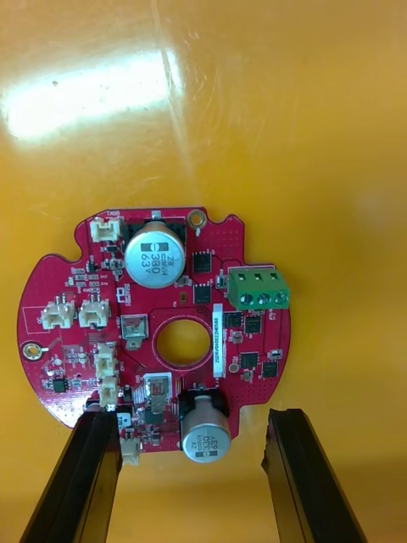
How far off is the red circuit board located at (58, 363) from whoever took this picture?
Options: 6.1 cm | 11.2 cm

11.2 cm

